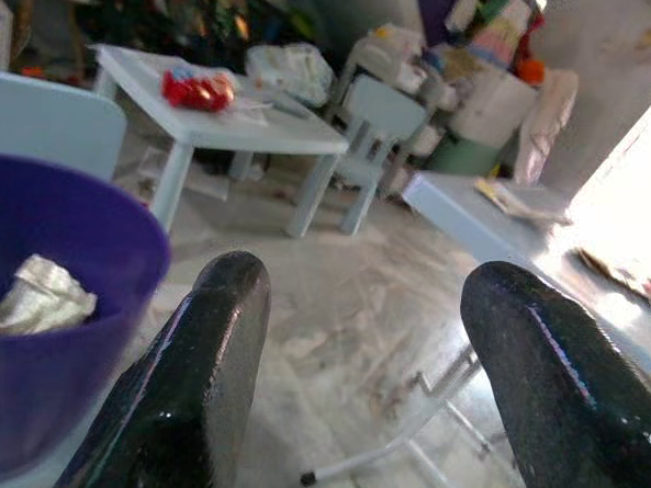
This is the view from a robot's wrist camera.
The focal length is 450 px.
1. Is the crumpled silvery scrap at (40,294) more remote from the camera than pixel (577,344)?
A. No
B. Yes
B. Yes
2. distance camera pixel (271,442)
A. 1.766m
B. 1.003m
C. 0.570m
B. 1.003m
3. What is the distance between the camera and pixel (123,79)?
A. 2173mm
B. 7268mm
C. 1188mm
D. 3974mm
C. 1188mm
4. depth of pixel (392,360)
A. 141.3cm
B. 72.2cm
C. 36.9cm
A. 141.3cm
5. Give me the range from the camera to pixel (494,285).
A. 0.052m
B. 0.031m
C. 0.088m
C. 0.088m
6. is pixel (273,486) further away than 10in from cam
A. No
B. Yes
B. Yes
